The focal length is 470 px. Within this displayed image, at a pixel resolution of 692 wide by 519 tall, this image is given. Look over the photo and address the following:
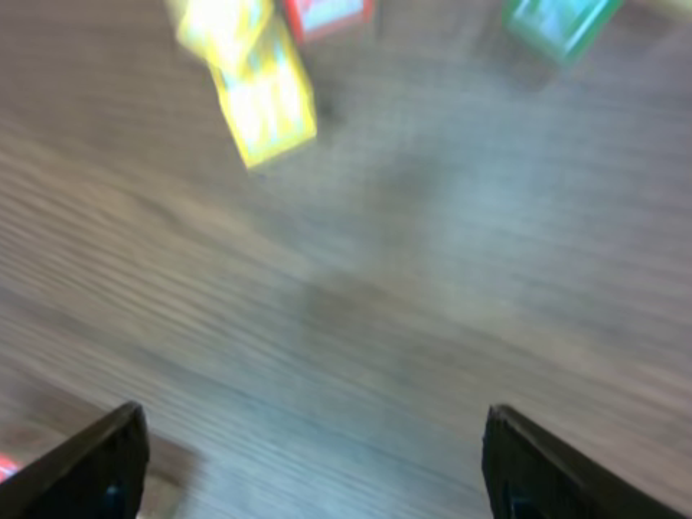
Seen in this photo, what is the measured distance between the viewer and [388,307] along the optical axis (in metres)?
0.197

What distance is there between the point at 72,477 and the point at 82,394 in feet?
0.589

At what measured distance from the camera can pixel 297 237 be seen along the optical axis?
0.654 feet

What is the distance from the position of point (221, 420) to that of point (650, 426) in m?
0.177

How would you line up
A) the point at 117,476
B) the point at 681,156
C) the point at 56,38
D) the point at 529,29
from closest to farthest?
the point at 117,476 → the point at 529,29 → the point at 681,156 → the point at 56,38

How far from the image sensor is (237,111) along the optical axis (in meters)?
0.167

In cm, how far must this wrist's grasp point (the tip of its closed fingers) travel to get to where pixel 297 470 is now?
12.9

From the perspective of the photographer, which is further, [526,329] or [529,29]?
[526,329]

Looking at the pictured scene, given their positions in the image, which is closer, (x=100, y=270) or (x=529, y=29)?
(x=529, y=29)

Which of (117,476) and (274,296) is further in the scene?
(274,296)

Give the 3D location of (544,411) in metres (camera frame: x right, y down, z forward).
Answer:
(0.079, 0.061, 0.194)

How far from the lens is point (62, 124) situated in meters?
0.208

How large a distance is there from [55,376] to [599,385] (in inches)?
9.57

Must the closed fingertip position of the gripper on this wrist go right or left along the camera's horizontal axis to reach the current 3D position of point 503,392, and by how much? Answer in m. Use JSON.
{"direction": "right", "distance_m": 0.071}

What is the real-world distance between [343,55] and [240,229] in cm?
8.5

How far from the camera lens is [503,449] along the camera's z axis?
0.287ft

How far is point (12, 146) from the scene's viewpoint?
0.212 m

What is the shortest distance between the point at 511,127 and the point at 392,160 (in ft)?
0.154

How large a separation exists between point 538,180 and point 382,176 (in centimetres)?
6.0

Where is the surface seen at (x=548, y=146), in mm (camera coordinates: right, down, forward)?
(78, -44, 185)

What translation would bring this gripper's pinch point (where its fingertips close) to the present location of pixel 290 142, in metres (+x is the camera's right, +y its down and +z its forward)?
(-0.013, -0.076, 0.070)

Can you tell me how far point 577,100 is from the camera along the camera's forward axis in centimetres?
18.3

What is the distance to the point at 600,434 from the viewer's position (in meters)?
0.192

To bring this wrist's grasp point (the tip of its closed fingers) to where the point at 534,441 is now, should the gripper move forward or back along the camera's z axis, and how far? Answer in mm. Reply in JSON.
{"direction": "back", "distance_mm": 18}

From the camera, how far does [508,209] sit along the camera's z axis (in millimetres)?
189

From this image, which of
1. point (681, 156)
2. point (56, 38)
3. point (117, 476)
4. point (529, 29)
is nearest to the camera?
point (117, 476)

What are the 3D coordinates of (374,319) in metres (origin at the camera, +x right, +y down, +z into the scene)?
(0.011, 0.025, 0.198)
